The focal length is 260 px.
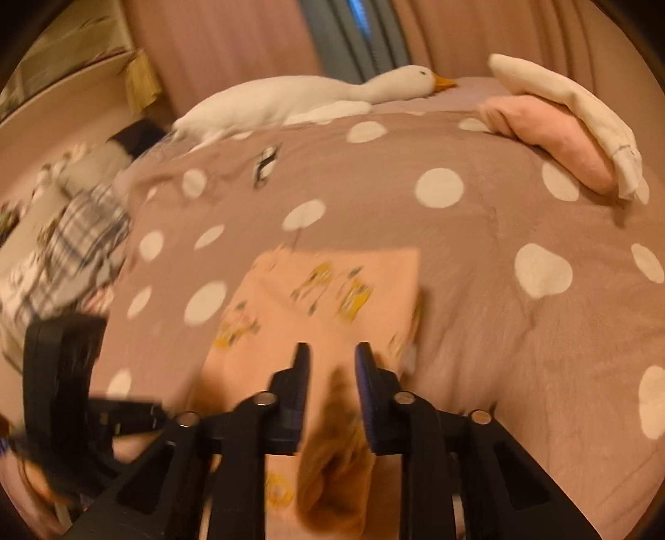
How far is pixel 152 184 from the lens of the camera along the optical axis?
530 millimetres

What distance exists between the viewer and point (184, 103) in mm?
1064

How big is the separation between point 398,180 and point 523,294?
0.233 meters

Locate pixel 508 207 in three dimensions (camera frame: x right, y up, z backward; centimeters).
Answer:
(21.4, 9.5, -24.7)

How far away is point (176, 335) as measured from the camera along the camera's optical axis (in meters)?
0.277

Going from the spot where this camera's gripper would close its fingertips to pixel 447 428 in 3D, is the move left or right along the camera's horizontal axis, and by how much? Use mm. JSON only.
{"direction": "right", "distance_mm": 35}

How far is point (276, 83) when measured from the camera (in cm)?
50.4

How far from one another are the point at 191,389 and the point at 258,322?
0.334 feet

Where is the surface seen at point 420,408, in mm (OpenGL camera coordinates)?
(28, -39, -71)

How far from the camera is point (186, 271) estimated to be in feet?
1.265

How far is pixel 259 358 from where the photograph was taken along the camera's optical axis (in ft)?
0.647

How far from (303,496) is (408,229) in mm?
277

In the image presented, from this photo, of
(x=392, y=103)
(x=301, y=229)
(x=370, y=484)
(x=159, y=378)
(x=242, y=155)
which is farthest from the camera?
(x=392, y=103)

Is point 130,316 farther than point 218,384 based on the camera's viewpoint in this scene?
Yes

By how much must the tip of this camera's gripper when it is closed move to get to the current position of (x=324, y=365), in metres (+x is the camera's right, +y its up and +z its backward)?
(-0.006, -0.018, -0.040)

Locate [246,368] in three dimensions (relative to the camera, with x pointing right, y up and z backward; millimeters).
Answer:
(-70, -67, -194)

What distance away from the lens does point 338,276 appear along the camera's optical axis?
209mm

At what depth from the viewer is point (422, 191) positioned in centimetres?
31.4

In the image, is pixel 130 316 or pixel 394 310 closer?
pixel 394 310

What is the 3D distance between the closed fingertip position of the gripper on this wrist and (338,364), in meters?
0.038

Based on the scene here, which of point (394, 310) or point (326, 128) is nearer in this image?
point (394, 310)

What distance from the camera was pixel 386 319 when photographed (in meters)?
0.165

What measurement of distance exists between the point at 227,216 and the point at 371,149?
0.294 meters

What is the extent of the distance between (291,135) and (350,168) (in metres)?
0.180

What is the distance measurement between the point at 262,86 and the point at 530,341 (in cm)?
74.5

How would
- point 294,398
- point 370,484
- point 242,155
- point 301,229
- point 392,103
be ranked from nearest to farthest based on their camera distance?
point 294,398, point 370,484, point 301,229, point 242,155, point 392,103

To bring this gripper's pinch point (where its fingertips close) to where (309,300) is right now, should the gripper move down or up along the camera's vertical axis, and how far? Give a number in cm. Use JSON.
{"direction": "up", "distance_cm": 2.4}
